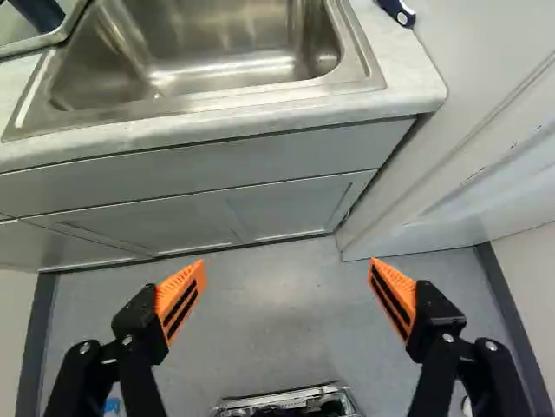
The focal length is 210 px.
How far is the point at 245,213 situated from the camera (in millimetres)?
665

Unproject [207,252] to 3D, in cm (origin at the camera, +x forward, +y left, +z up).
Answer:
(110.6, 41.4, -18.8)

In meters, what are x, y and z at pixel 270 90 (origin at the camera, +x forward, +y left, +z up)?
(0.324, 0.022, 0.198)

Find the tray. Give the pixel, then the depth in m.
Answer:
[62,32], 0.369 m

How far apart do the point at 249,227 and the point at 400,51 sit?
2.147 ft

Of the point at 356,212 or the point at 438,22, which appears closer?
the point at 438,22

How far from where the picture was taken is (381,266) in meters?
0.16

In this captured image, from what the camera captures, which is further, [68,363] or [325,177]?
[325,177]

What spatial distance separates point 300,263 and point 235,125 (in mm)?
873

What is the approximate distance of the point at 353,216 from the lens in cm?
81.6

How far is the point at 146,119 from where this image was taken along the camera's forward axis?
0.31 m

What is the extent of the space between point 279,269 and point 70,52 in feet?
3.26

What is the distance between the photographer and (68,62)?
0.38m

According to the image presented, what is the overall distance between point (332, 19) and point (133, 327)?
551 millimetres

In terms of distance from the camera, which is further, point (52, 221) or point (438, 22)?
point (52, 221)

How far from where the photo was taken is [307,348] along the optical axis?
95.4 centimetres

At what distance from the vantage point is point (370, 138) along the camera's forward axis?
15.49 inches

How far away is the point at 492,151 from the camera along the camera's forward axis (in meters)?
0.27
